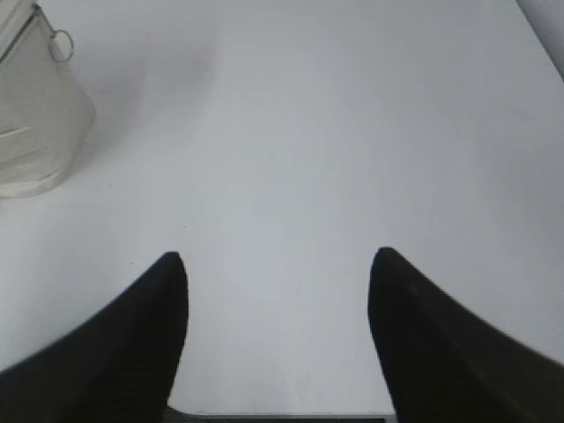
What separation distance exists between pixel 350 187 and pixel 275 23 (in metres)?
0.265

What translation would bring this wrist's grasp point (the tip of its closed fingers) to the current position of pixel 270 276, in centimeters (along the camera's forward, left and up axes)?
(22.9, 0.9, -4.0)

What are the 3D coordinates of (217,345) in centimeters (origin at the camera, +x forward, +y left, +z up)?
(32.2, 4.9, -11.1)

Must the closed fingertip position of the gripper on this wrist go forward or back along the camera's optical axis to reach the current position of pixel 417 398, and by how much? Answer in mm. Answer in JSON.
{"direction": "back", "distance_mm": 33}

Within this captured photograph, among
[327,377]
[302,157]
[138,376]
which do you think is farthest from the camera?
[302,157]

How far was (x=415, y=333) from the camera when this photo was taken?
3.44 inches

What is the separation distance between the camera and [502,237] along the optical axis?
35.6 centimetres

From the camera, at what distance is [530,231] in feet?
1.172

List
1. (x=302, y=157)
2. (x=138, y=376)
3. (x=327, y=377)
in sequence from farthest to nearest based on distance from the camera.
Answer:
(x=302, y=157), (x=327, y=377), (x=138, y=376)

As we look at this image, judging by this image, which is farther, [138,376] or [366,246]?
[366,246]

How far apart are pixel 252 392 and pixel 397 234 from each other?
16.8 centimetres

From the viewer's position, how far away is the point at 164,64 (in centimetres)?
51.1

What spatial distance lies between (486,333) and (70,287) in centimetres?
35.3

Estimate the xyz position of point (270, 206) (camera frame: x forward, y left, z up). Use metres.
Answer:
(0.388, 0.012, -0.010)

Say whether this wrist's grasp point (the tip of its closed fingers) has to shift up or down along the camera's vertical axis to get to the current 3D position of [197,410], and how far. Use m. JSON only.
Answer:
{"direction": "down", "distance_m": 0.122}

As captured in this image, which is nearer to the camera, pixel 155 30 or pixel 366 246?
pixel 366 246

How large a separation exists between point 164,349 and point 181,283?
0.060 ft

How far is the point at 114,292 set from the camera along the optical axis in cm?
35.2

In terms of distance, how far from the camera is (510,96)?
445 millimetres

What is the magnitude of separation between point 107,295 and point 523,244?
336 millimetres

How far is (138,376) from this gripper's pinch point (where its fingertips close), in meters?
0.047

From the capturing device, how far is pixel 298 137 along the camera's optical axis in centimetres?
43.3

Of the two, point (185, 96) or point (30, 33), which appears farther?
point (185, 96)

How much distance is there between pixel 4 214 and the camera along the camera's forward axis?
1.324 feet

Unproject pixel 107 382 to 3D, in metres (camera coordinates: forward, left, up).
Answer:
(0.069, 0.028, -0.030)

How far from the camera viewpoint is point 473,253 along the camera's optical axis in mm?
349

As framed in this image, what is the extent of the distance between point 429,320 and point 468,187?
334mm
